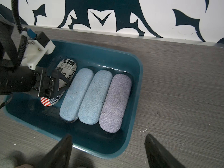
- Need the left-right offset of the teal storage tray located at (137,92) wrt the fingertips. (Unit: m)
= right: 0.063
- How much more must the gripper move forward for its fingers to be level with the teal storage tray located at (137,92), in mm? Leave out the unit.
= 130
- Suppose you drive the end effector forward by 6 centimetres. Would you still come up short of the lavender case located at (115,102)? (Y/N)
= Y
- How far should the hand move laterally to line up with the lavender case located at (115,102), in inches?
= right: 0.5
